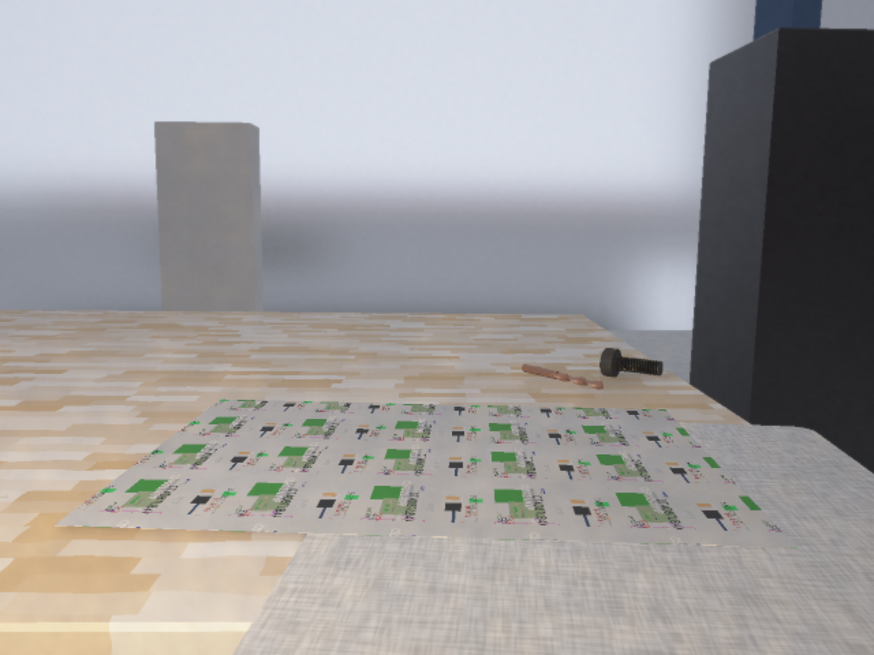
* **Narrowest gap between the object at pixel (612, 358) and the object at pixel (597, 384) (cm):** 2.8
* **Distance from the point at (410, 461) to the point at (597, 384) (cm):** 21.8
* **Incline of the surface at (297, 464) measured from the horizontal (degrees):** 0
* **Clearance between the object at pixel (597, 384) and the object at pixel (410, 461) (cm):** 5.8
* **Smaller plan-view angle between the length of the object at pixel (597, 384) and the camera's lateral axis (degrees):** 51
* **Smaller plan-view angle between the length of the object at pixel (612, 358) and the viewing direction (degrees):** 56
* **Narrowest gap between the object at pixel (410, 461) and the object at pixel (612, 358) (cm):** 8.3
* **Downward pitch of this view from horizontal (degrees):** 9
